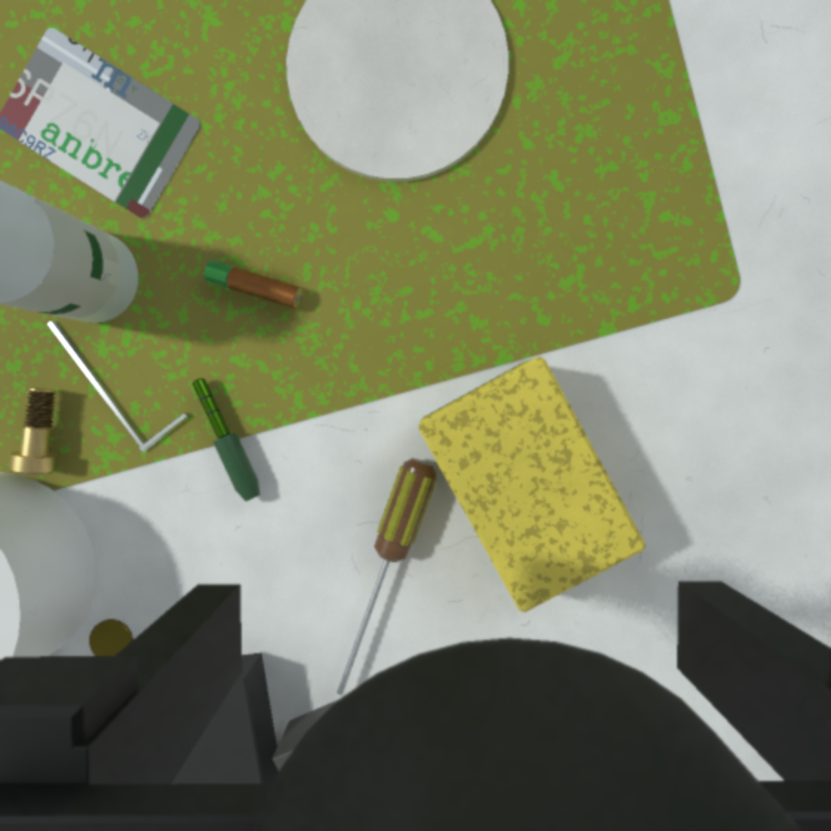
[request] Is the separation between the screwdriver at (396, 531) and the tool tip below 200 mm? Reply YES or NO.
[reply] YES
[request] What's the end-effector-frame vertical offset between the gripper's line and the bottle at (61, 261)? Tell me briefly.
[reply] The bottle at (61, 261) is 107 mm up.
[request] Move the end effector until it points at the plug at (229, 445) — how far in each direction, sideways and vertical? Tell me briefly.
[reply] 97 mm left and 32 mm up, roughly.
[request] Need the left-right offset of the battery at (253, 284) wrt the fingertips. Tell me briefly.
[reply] About 85 mm left, I think.
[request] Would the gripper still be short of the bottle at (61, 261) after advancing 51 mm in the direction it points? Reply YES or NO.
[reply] YES
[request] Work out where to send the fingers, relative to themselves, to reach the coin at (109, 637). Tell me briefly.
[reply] Shift 163 mm left, 64 mm down and 130 mm forward.
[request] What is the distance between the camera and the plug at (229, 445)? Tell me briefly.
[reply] 243 mm or so.
